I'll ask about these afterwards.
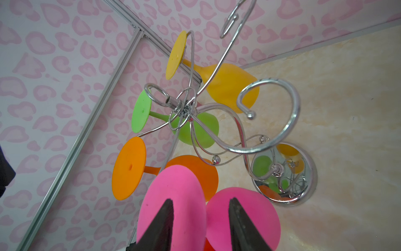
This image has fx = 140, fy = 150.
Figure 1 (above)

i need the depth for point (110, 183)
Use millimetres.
It's 672 mm away.
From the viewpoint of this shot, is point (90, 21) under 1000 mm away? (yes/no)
yes
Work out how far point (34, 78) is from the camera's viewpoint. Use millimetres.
499 mm or so.
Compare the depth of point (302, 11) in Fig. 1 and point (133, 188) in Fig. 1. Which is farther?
It would be point (302, 11) in Fig. 1.
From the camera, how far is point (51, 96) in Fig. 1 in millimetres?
The camera is 529 mm from point (51, 96) in Fig. 1.
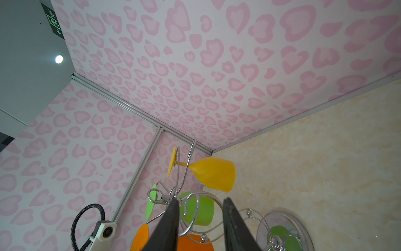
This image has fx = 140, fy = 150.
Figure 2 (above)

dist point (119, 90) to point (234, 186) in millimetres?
Close to 782 mm.
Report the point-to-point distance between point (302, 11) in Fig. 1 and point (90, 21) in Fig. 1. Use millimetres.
Estimated: 762 mm.
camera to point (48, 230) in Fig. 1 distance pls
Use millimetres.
Point (48, 230) in Fig. 1 sits about 555 mm away.
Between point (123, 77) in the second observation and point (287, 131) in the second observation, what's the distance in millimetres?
They're about 773 mm apart.
